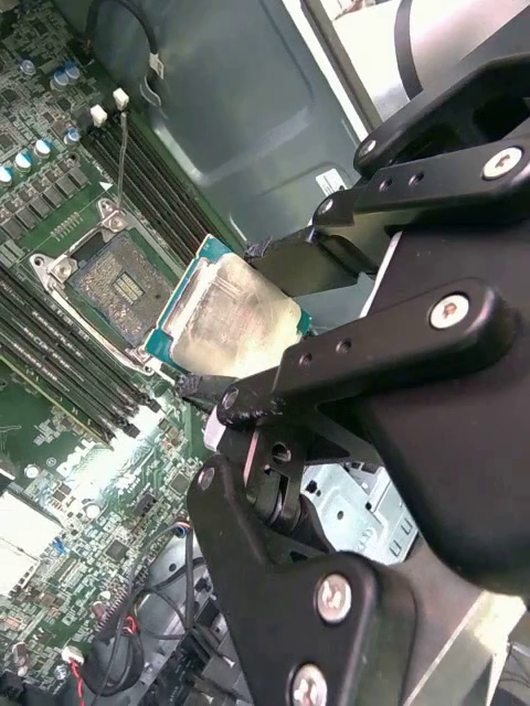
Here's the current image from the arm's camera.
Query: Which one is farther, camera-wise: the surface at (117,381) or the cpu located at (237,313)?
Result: the surface at (117,381)
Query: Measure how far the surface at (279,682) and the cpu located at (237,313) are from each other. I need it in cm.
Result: 10.4 cm
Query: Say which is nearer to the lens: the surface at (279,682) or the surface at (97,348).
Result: the surface at (279,682)
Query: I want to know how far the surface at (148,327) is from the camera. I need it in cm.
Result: 29.3 cm
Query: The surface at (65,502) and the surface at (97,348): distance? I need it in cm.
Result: 9.8 cm
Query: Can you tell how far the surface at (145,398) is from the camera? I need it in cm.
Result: 29.5 cm
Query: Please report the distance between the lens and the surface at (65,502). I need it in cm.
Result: 26.9 cm
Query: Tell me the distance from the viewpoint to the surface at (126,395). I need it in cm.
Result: 28.8 cm
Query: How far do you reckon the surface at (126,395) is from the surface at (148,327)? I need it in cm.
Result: 4.7 cm
